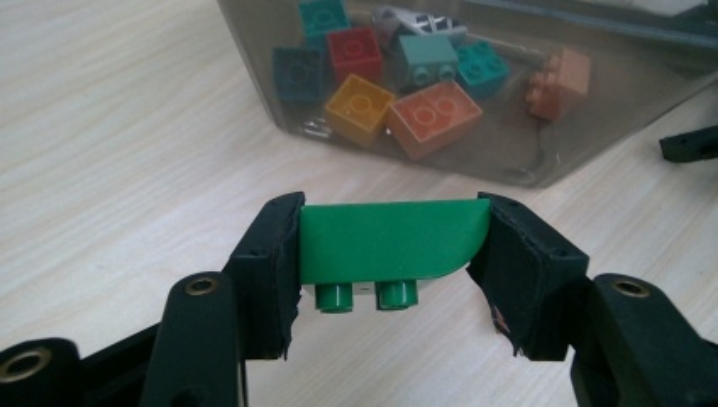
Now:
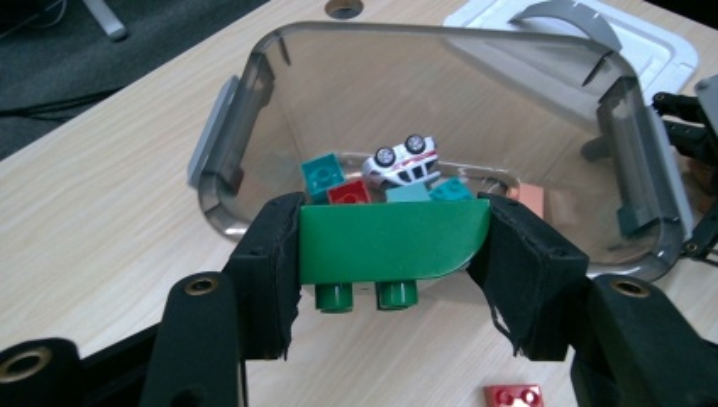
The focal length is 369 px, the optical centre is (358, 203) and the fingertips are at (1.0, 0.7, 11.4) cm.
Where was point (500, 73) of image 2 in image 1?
out of view
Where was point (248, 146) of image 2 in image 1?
out of view
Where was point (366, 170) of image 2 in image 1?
[378, 10]
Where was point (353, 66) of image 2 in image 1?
out of view
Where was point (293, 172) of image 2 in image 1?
[289, 10]
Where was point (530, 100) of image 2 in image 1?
out of view
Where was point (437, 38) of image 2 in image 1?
out of view
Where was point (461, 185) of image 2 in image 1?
[489, 49]
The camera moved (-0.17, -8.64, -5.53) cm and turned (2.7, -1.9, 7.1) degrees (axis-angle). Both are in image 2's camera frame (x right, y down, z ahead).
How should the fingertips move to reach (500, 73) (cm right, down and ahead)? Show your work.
Match in image 1: out of view, so can't triangulate
Depth by eye ≈ 25.9 cm
Right of the camera = (x - centre x) × depth / focal length = (500 - 358) × 25.9 / 369 = 10.0 cm
Down from the camera = (y - centre y) × depth / focal length = (73 - 203) × 25.9 / 369 = -9.1 cm
Offset = (right, down, depth) - fingertips = (10.0, -9.1, 25.9) - (1.0, 0.7, 11.4) = (9.0, -9.8, 14.5) cm
Between the fingers? no
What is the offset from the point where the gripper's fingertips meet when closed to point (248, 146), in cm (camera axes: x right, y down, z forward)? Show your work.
Match in image 1: out of view, so can't triangulate
Depth by eye ≈ 23.3 cm
Right of the camera = (x - centre x) × depth / focal length = (248 - 358) × 23.3 / 369 = -6.9 cm
Down from the camera = (y - centre y) × depth / focal length = (146 - 203) × 23.3 / 369 = -3.6 cm
Offset = (right, down, depth) - fingertips = (-6.9, -3.6, 23.3) - (1.0, 0.7, 11.4) = (-7.9, -4.3, 11.9) cm
Between the fingers? no
